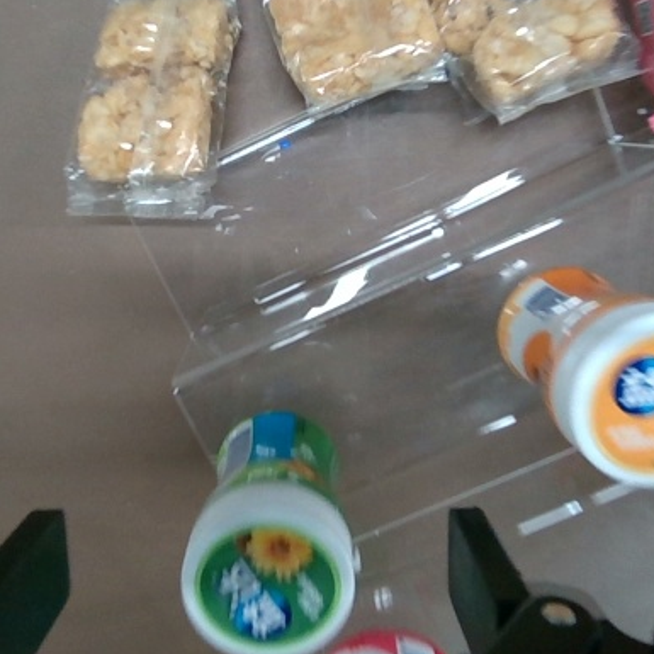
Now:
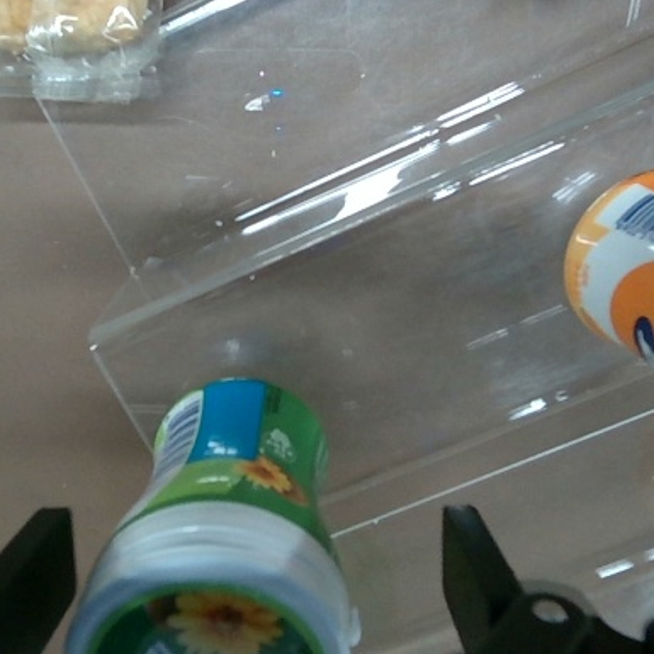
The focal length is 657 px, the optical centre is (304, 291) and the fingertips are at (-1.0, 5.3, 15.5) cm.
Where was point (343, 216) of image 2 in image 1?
[349, 298]
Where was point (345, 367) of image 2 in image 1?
[351, 404]
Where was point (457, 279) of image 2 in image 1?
[428, 342]
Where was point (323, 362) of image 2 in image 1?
[335, 400]
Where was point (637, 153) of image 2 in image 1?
[550, 254]
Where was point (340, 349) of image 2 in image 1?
[347, 391]
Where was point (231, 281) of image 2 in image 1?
[272, 344]
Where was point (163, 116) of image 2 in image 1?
[215, 223]
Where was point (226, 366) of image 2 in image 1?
[267, 403]
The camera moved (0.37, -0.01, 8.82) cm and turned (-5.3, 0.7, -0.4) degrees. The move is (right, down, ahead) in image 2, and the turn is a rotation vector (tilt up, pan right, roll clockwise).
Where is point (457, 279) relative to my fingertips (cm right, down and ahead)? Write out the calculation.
Same point in image 1: (428, 342)
Lens distortion: small
With the camera's turn undone = (428, 342) rotated by (5.3, -0.7, 0.4) degrees = (419, 282)
Disparity in x = 419 - 457 = -38 px
Pixels from centre = 419 - 304 = 115 px
Depth = (focal length * move right - pixels from centre * move ahead) / disparity = (657 * 0.37 - 115 * 8.82) / (-38) = (243.09 - 1014.3) / (-38) = -771.21 / (-38) = 20.3 cm
Right of the camera = (x - centre x) * depth / focal length = (457 - 304) * 20.3 / 657 = 4.7 cm
Down from the camera = (y - centre y) * depth / focal length = (279 - 291) * 20.3 / 657 = -0.4 cm
From the fingertips = (right, down, depth) - fingertips = (4.7, -0.4, 20.3) - (-1.0, 5.3, 15.5) = (5.7, -5.7, 4.8) cm
Would the fingertips close on that exact spot? no
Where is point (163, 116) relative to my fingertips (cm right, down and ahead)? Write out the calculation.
Same point in image 1: (215, 223)
Lens distortion: small
With the camera's turn undone = (215, 223) rotated by (5.3, -0.7, 0.4) degrees = (206, 160)
Disparity in y = 160 - 116 = 44 px
Pixels from centre = 160 - 291 = -131 px
Depth = (focal length * move down - pixels from centre * move ahead) / disparity = (657 * (-0.01) - (-131) * 8.82) / 44 = (-6.57 - (-1155.42)) / 44 = 1148.85 / 44 = 26.1 cm
Right of the camera = (x - centre x) * depth / focal length = (163 - 304) * 26.1 / 657 = -5.6 cm
Down from the camera = (y - centre y) * depth / focal length = (116 - 291) * 26.1 / 657 = -7.0 cm
From the fingertips = (right, down, depth) - fingertips = (-5.6, -7.0, 26.1) - (-1.0, 5.3, 15.5) = (-4.6, -12.3, 10.6) cm
Would the fingertips close on that exact spot? no
